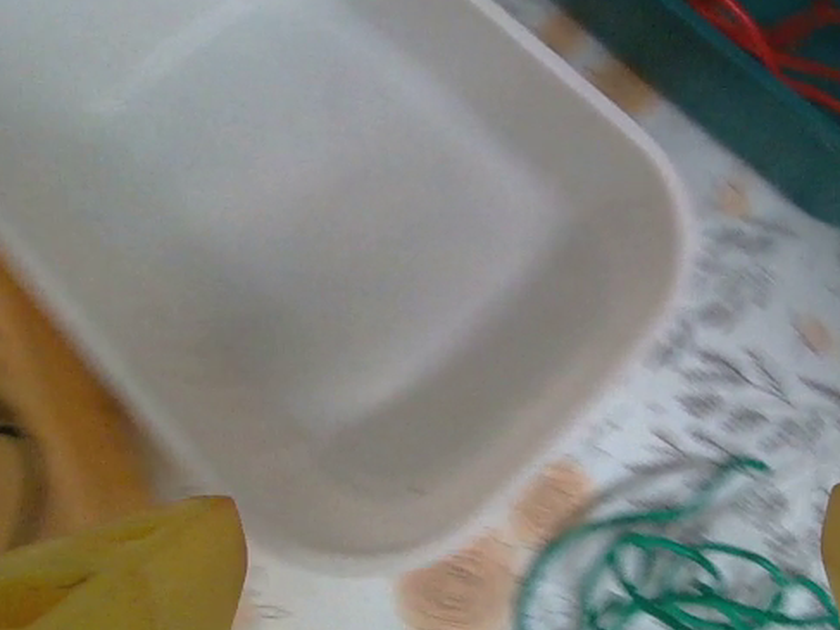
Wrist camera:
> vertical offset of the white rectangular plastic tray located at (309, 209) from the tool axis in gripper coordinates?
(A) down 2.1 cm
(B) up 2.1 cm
A
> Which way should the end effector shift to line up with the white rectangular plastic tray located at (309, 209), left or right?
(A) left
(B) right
A
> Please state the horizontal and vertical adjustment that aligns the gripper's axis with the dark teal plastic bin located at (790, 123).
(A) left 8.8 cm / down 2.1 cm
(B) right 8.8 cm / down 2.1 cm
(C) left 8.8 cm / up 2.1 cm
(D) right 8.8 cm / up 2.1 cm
D
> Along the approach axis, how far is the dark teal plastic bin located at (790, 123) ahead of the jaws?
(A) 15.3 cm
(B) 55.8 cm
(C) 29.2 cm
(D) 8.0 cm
A
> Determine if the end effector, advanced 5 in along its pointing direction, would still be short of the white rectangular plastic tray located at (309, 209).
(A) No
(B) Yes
B
